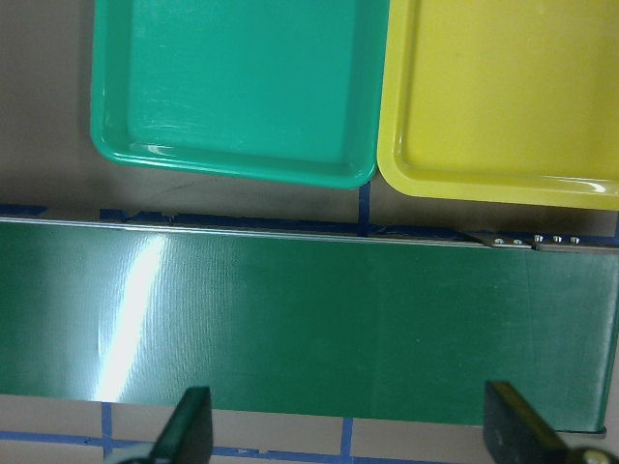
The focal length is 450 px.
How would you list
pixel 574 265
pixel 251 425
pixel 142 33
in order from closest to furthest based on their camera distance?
pixel 574 265 < pixel 142 33 < pixel 251 425

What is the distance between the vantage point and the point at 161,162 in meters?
0.389

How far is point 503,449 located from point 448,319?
0.228 metres

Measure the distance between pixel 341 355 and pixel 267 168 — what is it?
168mm

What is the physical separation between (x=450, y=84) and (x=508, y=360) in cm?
23.5

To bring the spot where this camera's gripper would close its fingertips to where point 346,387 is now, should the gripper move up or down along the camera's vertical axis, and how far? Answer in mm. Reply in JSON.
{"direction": "down", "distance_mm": 68}

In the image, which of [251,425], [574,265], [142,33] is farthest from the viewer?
[251,425]

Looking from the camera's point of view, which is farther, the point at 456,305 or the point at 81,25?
the point at 81,25

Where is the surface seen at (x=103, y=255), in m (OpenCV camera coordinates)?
(-0.164, 0.019, 0.354)

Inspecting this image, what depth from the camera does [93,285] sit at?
0.358 metres

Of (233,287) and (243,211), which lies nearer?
(233,287)

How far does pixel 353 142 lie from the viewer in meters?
0.400

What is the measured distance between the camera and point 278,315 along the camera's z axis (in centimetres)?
35.7

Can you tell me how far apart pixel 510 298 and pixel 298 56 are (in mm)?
266

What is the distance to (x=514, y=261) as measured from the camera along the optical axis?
1.126 feet

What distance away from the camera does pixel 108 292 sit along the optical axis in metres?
0.359

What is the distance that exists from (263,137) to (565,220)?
0.934ft

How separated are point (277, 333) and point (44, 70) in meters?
0.316

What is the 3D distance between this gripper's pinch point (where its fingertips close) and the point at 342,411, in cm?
22.5

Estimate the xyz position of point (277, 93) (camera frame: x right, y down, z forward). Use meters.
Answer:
(-0.030, -0.123, 0.398)

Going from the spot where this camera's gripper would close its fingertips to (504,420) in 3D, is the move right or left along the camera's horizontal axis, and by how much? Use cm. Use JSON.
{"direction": "right", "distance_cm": 4.4}

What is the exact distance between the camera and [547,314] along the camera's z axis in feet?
1.144

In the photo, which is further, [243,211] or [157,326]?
[243,211]

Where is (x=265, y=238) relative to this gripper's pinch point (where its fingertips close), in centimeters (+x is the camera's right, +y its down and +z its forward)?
(-4.7, -5.3, 18.8)

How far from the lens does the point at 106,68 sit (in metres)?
0.382

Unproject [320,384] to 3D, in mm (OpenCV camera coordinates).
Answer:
(7, 123, 364)

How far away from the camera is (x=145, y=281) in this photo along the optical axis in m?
0.357
